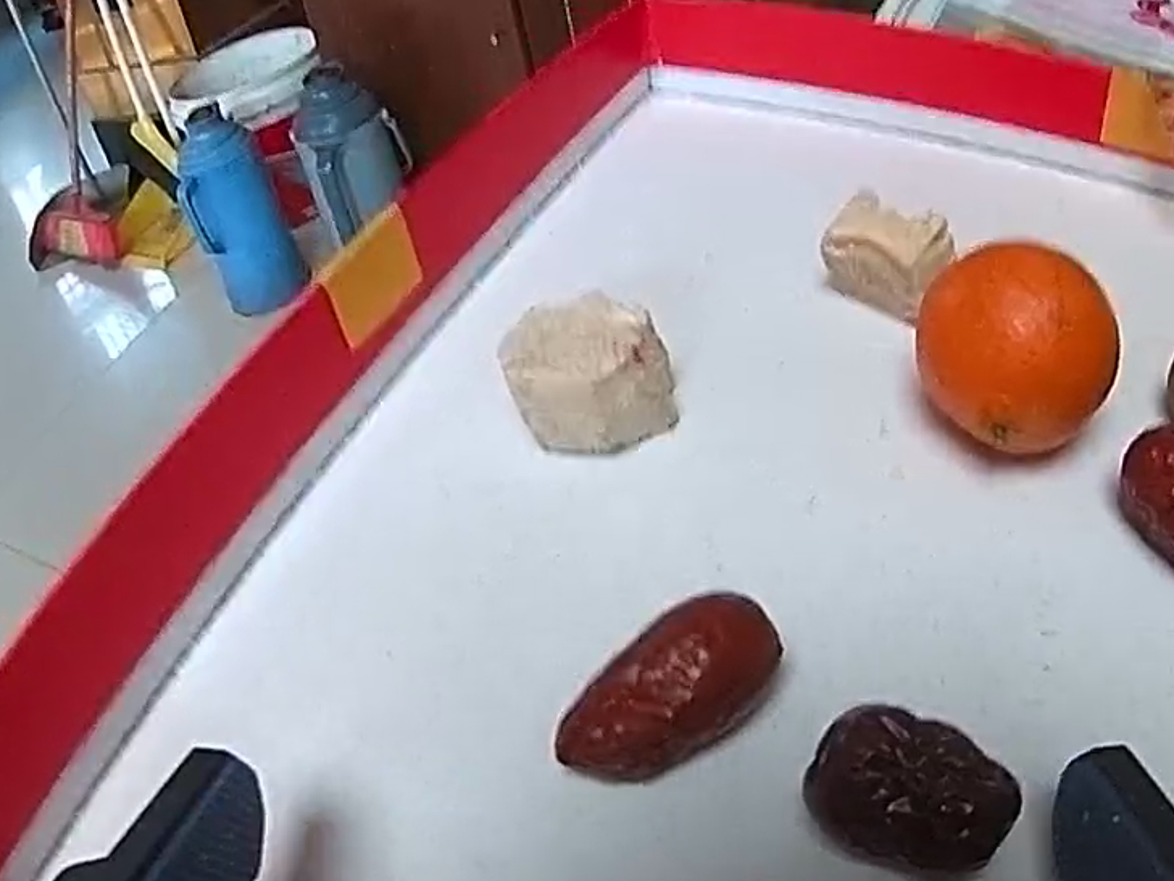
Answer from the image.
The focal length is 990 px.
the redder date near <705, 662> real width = 17 millimeters
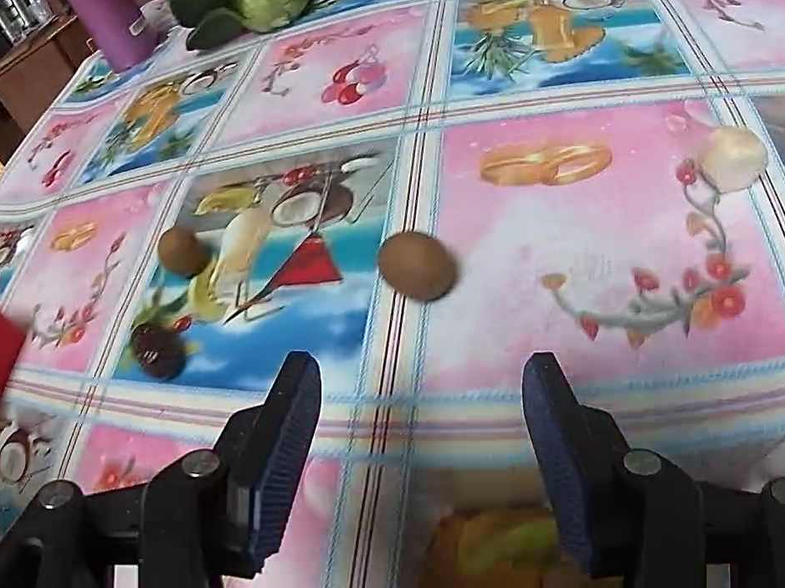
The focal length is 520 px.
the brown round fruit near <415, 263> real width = 28 millimeters
